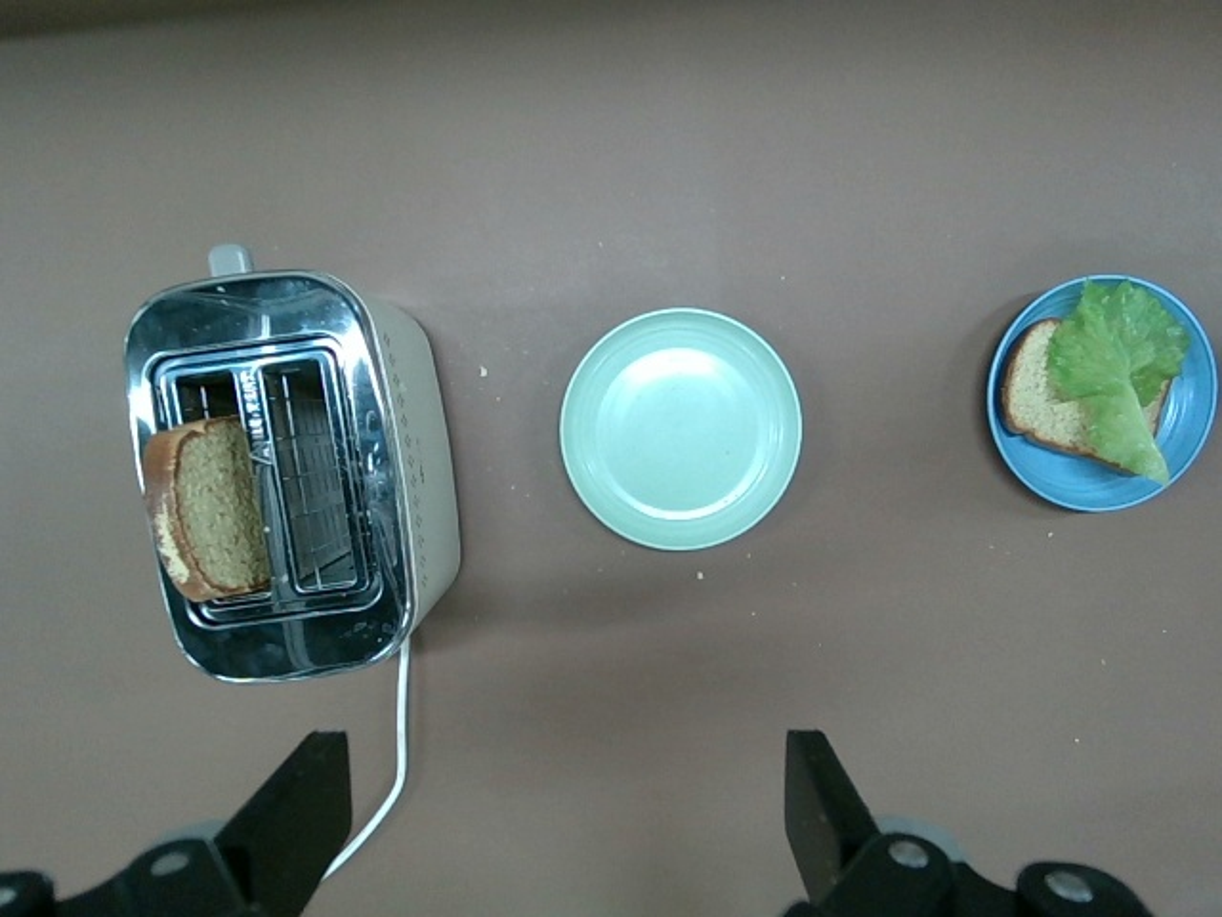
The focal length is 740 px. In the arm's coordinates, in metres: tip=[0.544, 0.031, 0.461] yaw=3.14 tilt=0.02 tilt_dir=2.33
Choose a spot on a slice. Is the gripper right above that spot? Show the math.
Slice: pixel (201, 497)
Going straight down, the gripper lands at: (597, 485)
Gap right in the image: about -0.221 m
Gap up in the image: about 0.024 m
Image right, in the arm's axes = (cos(yaw), sin(yaw)) = (cos(3.14), sin(3.14)) = (-1.000, 0.002)
Image up, in the arm's axes = (-sin(yaw), cos(yaw)) = (-0.002, -1.000)
Move = gap right * image right + gap up * image up = -0.221 * (-1.000, 0.002) + 0.024 * (-0.002, -1.000) = (0.221, -0.024) m
New position = tip + move = (0.544, 0.031) + (0.221, -0.024) = (0.765, 0.007) m
Length of the move = sqrt(0.221^2 + (-0.024)^2) = 0.222 m
Lined up (within 0.02 m)? 0.222 >= 0.02, so no
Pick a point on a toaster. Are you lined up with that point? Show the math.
Toaster: pixel (325, 371)
Going straight down, the gripper lands at: (597, 485)
Gap right in the image: about -0.155 m
Gap up in the image: about 0.093 m
Image right, in the arm's axes = (cos(yaw), sin(yaw)) = (cos(3.14), sin(3.14)) = (-1.000, 0.002)
Image up, in the arm's axes = (-sin(yaw), cos(yaw)) = (-0.002, -1.000)
Move = gap right * image right + gap up * image up = -0.155 * (-1.000, 0.002) + 0.093 * (-0.002, -1.000) = (0.155, -0.093) m
New position = tip + move = (0.544, 0.031) + (0.155, -0.093) = (0.699, -0.062) m
Length of the move = sqrt(0.155^2 + (-0.093)^2) = 0.181 m
Lined up (within 0.02 m)? 0.181 >= 0.02, so no
